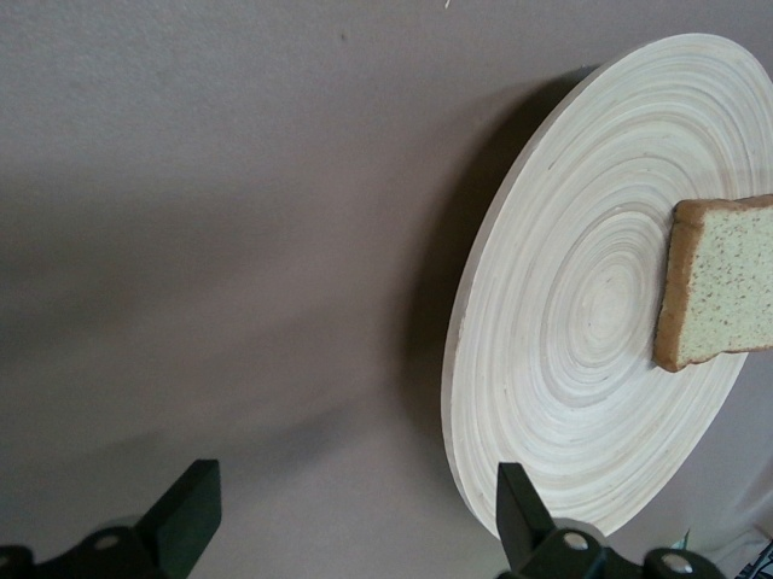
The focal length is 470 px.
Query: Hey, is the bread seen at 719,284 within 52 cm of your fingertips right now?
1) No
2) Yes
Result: 2) Yes
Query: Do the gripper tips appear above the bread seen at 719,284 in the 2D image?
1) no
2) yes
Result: 1) no
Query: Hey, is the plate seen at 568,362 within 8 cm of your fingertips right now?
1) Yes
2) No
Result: 2) No
